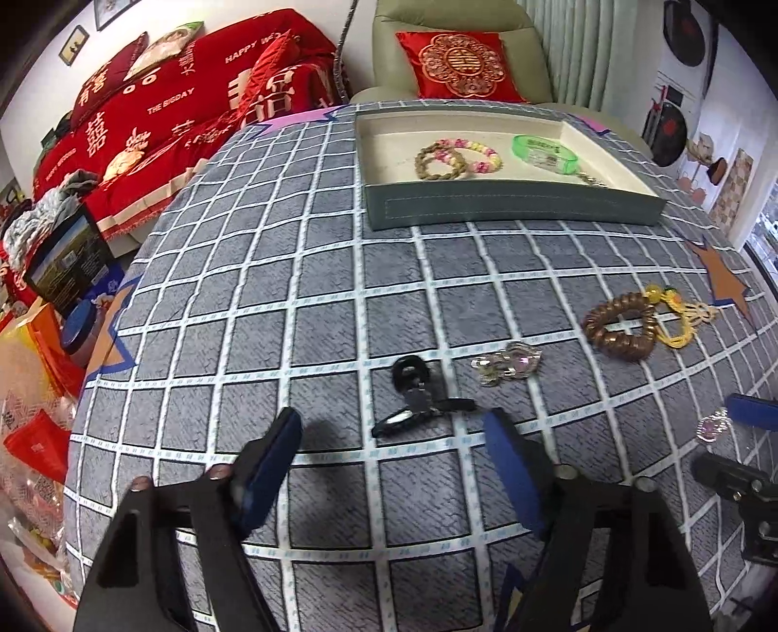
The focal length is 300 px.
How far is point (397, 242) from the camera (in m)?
0.184
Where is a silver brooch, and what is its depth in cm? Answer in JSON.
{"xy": [517, 360], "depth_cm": 13.2}
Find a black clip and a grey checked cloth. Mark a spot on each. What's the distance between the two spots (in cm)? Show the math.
Black clip: at (409, 372), depth ~ 12.3 cm
Grey checked cloth: at (268, 299), depth ~ 16.5 cm
Difference across the image ~ 8.7 cm
Depth difference = 16.5 - 12.3 = 4.2 cm
Straight-line distance = sqrt(difference across the image**2 + depth difference**2) = sqrt(8.7**2 + 4.2**2) = 9.7 cm
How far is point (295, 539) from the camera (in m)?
0.096
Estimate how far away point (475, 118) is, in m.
0.295
